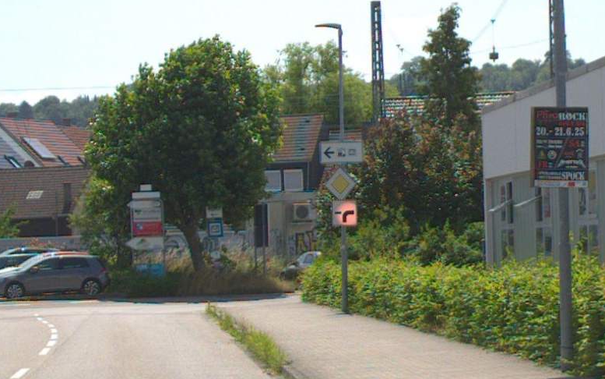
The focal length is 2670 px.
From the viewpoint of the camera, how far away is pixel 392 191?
74.8m

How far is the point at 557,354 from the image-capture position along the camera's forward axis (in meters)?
32.0

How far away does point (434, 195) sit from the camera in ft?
245

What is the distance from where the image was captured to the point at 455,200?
74.1m

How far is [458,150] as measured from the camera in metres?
74.8

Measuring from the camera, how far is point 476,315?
4097 centimetres
